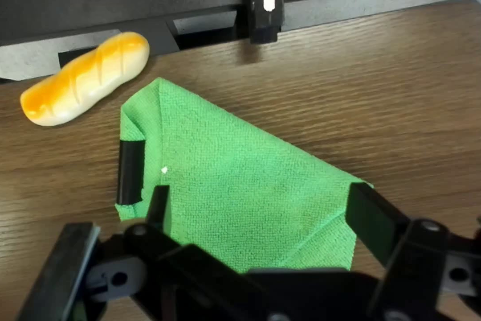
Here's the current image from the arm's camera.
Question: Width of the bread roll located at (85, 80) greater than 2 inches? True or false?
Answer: false

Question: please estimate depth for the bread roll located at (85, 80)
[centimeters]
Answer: 23.5

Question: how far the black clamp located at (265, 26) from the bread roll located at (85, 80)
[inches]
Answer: 5.2

